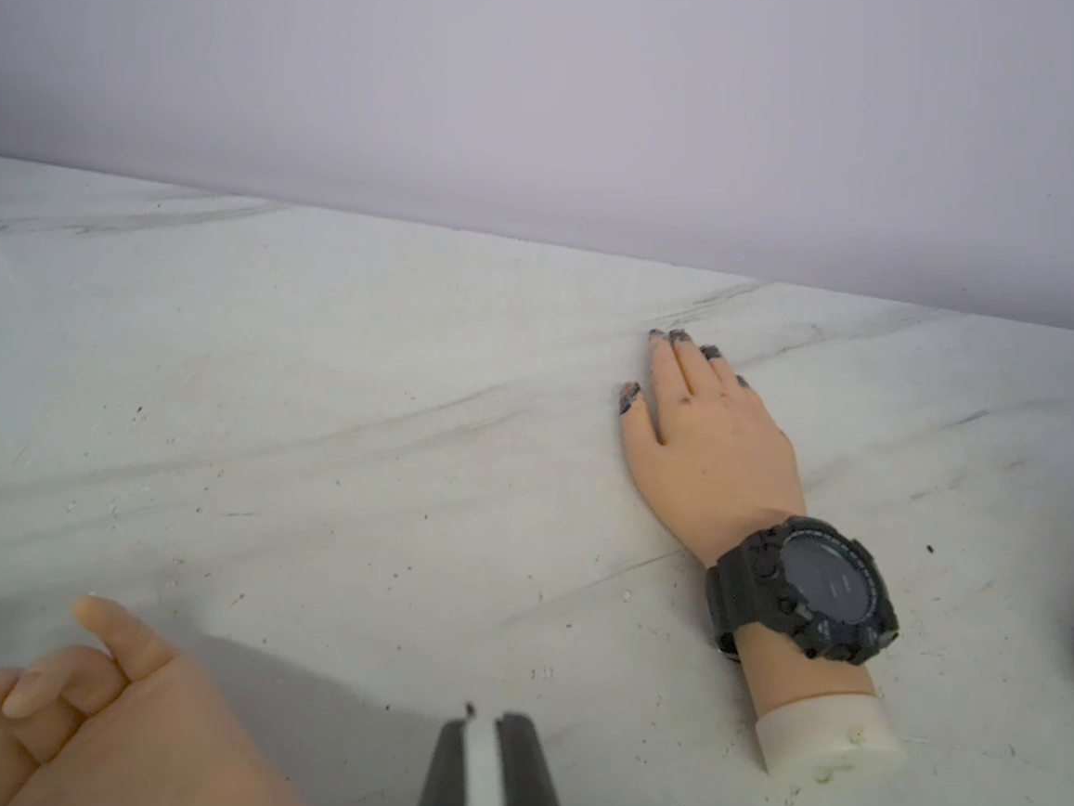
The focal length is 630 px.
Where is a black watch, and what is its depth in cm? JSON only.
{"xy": [805, 592], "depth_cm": 23.5}
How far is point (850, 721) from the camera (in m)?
0.221
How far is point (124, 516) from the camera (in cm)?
30.5
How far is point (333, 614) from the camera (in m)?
0.281
